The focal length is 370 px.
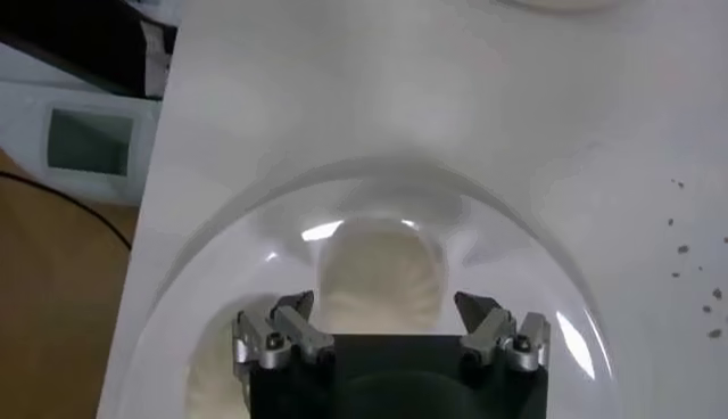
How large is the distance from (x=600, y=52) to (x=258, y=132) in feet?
0.908

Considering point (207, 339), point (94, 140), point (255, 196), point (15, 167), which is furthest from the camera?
point (15, 167)

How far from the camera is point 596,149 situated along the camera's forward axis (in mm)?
286

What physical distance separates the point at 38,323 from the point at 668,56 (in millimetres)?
1369

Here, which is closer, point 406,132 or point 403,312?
point 403,312

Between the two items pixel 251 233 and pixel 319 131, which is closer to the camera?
pixel 251 233

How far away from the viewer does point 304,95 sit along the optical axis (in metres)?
0.282

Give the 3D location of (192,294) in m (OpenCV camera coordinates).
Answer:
(-0.114, 0.054, 0.241)

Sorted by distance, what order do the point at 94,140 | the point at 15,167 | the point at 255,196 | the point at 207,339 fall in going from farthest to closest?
the point at 15,167 > the point at 94,140 > the point at 255,196 > the point at 207,339

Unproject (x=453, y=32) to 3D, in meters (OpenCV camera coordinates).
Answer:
(0.067, -0.141, 0.293)

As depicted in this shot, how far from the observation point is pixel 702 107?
29.4 centimetres

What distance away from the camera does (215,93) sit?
0.279 meters

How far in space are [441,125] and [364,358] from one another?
0.191m

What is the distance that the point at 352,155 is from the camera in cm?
27.7

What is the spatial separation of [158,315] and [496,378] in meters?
0.205

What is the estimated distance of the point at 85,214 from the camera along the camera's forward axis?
1.007 metres

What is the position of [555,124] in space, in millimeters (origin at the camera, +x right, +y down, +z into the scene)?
(145, -67, 287)

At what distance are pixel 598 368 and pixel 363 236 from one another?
0.613 feet

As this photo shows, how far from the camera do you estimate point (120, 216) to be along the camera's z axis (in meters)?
0.981

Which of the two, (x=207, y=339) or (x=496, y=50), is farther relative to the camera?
(x=496, y=50)

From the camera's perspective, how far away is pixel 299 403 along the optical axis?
12.7cm

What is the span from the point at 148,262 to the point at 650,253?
14.51 inches

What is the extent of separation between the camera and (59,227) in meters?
1.002
